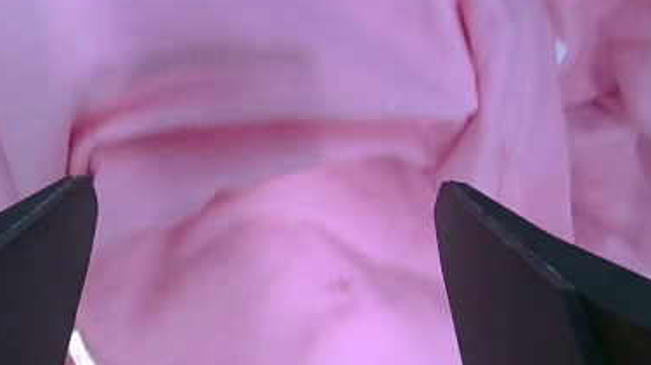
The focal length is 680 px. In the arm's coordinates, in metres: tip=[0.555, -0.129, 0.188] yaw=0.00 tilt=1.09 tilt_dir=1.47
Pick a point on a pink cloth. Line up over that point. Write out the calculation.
Pink cloth: at (257, 19)
Going straight down, the gripper lands at: (212, 226)
Offset right in the image ≈ 0.003 m
Offset up in the image ≈ 0.053 m
Image right, in the arm's axes = (cos(yaw), sin(yaw)) = (cos(0.00), sin(0.00)) = (1.000, 0.000)
Image up, in the arm's axes = (-sin(yaw), cos(yaw)) = (0.000, 1.000)
Move = offset right × image right + offset up × image up = 0.003 × (1.000, 0.000) + 0.053 × (0.000, 1.000) = (0.003, 0.053) m
New position = tip + move = (0.555, -0.129) + (0.003, 0.053) = (0.558, -0.076) m
Length of the move = √(0.003² + 0.053²) = 0.053 m
Already lined up (within 0.02 m)? 0.053 ≥ 0.02, so no
